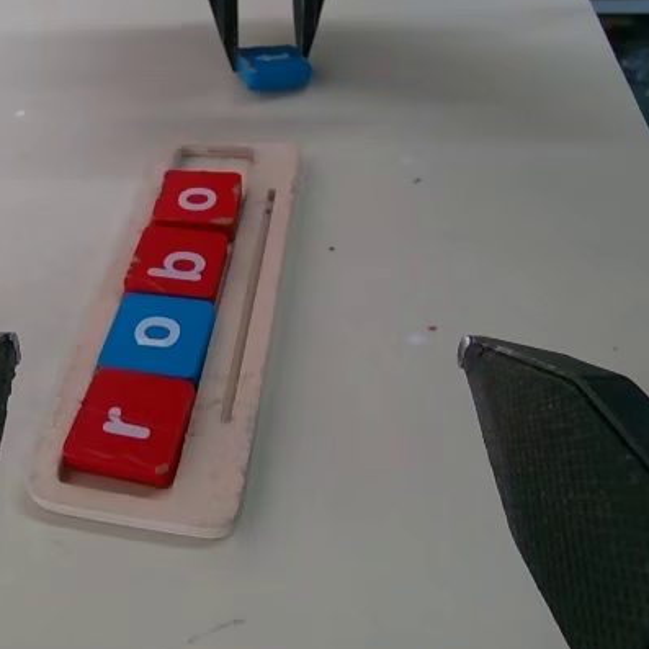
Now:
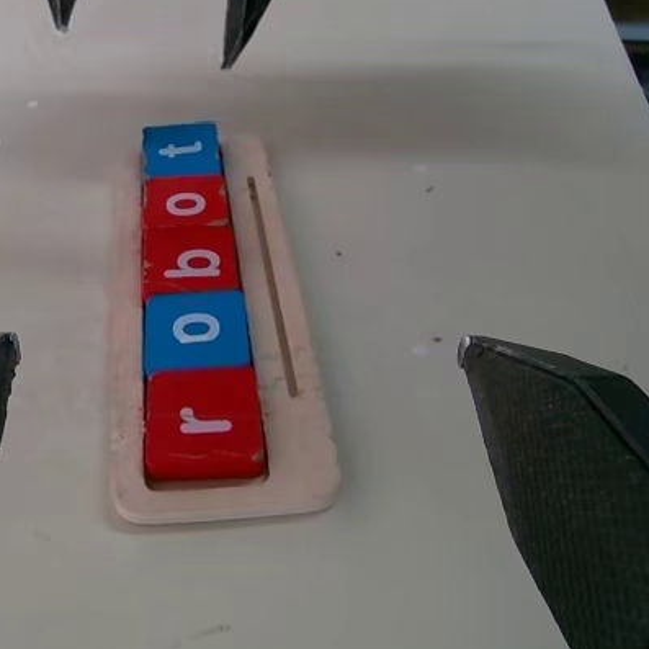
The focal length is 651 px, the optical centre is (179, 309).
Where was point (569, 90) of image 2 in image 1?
[548, 74]
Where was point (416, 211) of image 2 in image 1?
[401, 203]
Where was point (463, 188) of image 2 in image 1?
[447, 178]
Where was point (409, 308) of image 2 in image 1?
[398, 299]
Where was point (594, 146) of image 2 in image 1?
[573, 129]
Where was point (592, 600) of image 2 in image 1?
on the gripper
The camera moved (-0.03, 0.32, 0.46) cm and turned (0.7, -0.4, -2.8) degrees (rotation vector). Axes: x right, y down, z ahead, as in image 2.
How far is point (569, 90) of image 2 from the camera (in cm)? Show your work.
Match in image 1: (548, 74)
Lens distortion: too large to triangulate
Depth by eye ≈ 28.7 cm
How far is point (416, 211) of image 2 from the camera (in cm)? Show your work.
Match in image 1: (401, 203)
Lens distortion: small
With the camera's turn undone = (401, 203) rotated by (-0.7, 0.4, 2.8) degrees = (410, 222)
Parallax in y = 222 − 211 = 11 px
Pixels from centre = 222 − 309 = -87 px
Depth = (focal length × move down − pixels from centre × move ahead) / parallax = (651 × 0.32 − (-87) × 0.46) / 11 = (208.32 − (-40.02)) / 11 = 248.34 / 11 = 22.6 cm
